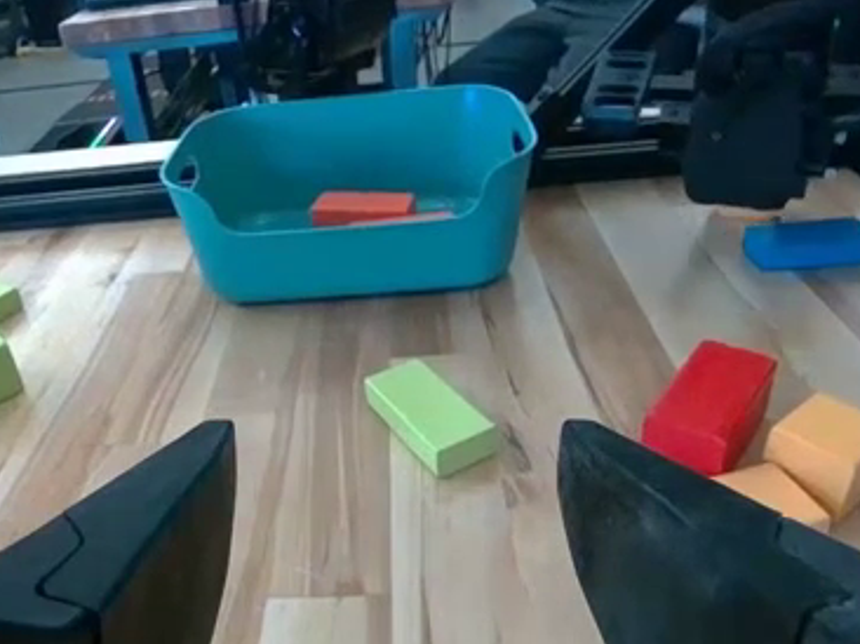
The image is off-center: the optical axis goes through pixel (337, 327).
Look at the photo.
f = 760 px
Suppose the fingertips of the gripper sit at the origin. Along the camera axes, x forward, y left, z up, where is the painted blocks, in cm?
[21.0, -3.2, -1.8]
